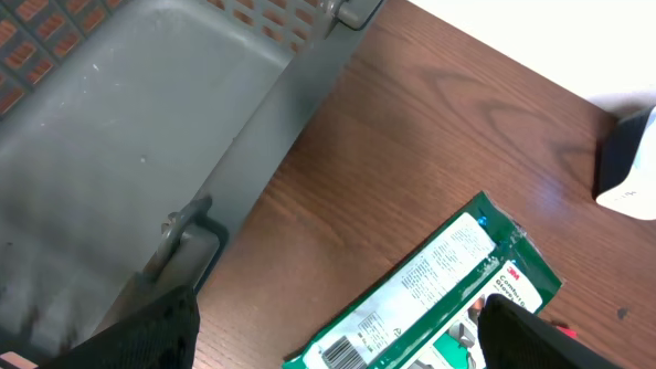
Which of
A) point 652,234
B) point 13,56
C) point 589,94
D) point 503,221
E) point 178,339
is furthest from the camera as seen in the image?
point 589,94

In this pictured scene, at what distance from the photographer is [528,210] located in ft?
1.441

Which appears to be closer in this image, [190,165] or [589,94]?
[190,165]

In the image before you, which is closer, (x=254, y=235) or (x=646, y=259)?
(x=254, y=235)

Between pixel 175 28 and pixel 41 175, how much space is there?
0.205m

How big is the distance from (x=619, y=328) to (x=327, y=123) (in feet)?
1.384

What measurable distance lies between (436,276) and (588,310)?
199mm

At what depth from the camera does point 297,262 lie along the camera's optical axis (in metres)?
0.375

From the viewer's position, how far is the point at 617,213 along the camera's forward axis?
46.0 centimetres

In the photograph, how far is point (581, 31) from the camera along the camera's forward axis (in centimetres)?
43.1

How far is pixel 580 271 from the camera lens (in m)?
0.426

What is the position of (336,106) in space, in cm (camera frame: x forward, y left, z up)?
(43.6, -1.0, 9.4)

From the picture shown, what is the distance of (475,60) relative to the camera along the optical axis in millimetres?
494

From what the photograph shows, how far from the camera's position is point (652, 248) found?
453 millimetres

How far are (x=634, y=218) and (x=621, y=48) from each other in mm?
219

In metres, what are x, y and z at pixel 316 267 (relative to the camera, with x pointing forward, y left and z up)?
(0.376, 0.012, -0.087)

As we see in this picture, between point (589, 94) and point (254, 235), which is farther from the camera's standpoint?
point (589, 94)

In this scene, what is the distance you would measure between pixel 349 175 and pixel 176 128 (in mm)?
193

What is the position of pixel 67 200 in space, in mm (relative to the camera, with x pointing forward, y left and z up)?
(342, 247, -15)

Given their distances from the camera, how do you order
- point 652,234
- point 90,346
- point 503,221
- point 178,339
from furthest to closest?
point 652,234
point 503,221
point 178,339
point 90,346

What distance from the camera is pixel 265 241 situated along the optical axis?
0.376 meters

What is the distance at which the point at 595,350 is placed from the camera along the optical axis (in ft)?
1.314

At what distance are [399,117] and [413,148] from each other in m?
0.043
